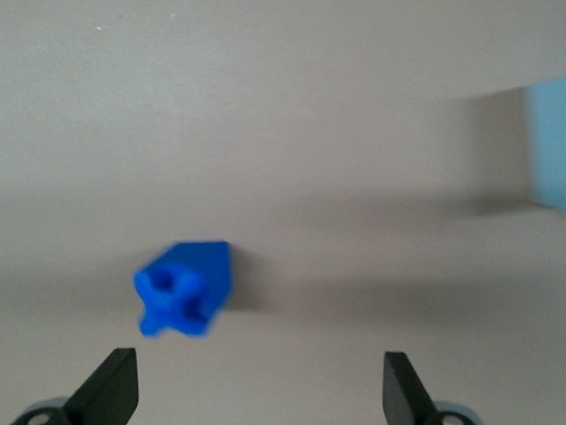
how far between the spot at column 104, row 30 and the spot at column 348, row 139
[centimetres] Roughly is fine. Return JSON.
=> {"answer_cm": 21}
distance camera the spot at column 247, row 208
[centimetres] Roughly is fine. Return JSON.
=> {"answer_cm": 35}
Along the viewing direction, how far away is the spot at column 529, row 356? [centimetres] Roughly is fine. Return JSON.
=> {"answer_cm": 34}
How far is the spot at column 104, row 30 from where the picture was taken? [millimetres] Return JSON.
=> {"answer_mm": 333}
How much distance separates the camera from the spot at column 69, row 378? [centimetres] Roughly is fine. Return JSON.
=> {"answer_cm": 39}
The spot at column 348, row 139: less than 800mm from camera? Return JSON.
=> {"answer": true}
